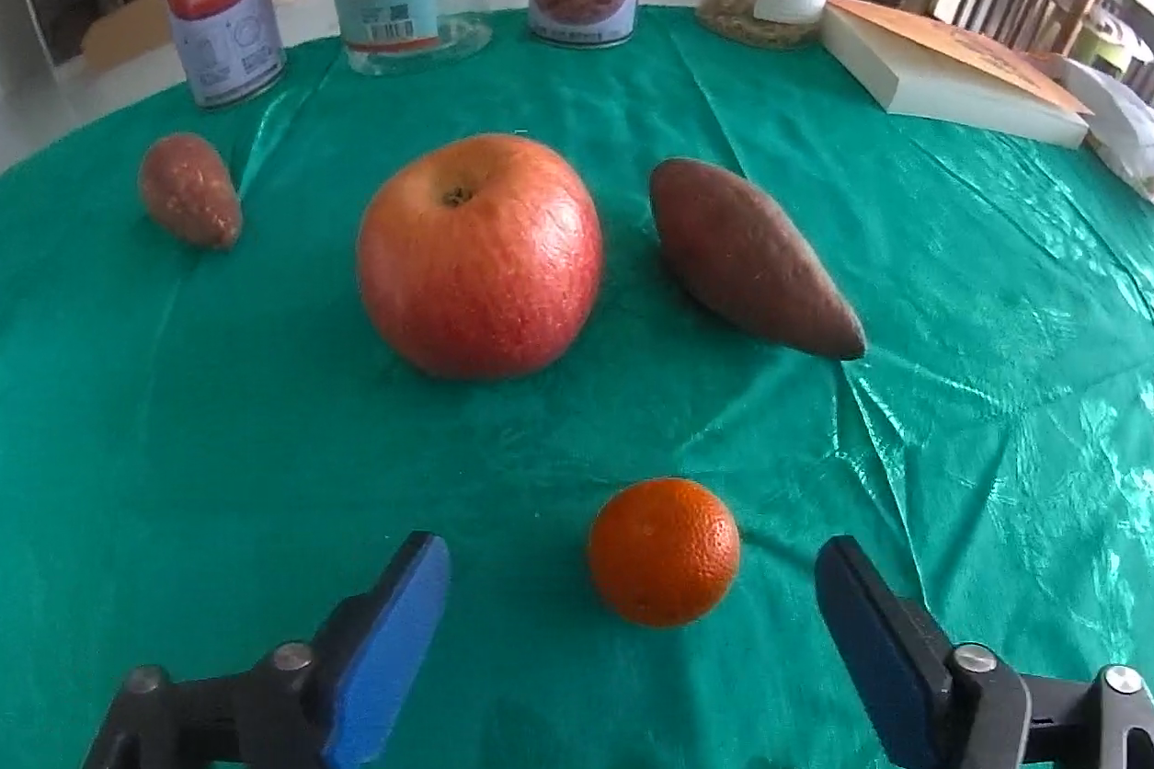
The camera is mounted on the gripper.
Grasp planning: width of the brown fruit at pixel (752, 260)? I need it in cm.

That'd be about 3.7 centimetres.

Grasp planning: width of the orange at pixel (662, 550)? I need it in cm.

That'd be about 3.4 centimetres.

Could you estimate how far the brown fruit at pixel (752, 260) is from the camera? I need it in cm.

I'd say 15.5 centimetres.

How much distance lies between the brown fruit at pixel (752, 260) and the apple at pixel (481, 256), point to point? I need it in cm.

It comes to 7.6 centimetres.

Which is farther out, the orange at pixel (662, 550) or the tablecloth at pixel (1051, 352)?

That's the tablecloth.

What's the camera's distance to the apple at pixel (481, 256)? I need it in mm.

I'd estimate 120 millimetres.

